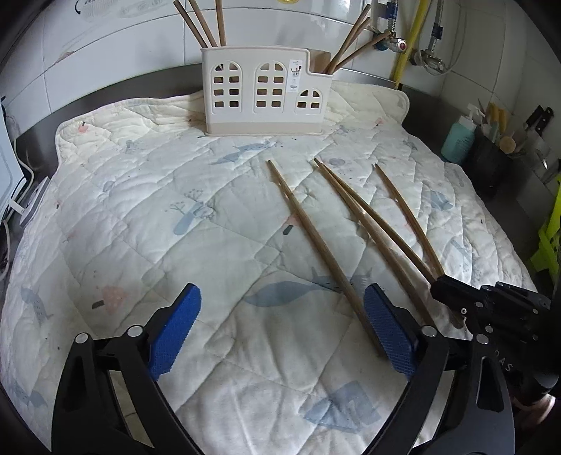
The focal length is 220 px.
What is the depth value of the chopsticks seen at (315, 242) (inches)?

The depth is 7.1 inches.

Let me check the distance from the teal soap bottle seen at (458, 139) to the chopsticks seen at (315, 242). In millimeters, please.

It comes to 462 millimeters.

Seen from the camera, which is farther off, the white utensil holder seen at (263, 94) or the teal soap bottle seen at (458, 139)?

Looks like the teal soap bottle.

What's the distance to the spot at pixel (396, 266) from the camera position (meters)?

Depth: 0.171 meters.

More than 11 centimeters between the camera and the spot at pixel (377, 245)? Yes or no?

yes

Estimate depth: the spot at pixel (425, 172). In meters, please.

0.296 meters from the camera.

